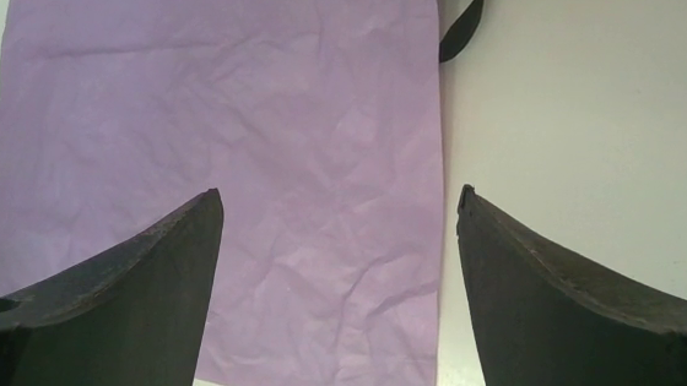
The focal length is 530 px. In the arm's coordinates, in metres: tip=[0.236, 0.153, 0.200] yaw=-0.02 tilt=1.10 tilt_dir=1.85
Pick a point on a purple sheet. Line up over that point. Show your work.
Purple sheet: at (218, 60)
Where the gripper would land: (502, 205)
Error right in the picture: about -0.230 m
Error up in the picture: about 0.121 m
Picture right, in the arm's axes = (cos(yaw), sin(yaw)) = (cos(-0.02), sin(-0.02)) = (1.000, -0.020)
Picture up, in the arm's axes = (-sin(yaw), cos(yaw)) = (0.020, 1.000)
Move = error right * picture right + error up * picture up = -0.230 * (1.000, -0.020) + 0.121 * (0.020, 1.000) = (-0.228, 0.126) m
Goal = tip + move = (0.236, 0.153) + (-0.228, 0.126) = (0.008, 0.279) m
Length of the move = sqrt((-0.228)^2 + 0.126^2) = 0.260 m
Lined up to begin with (within 0.02 m)? 0.260 >= 0.02, so no
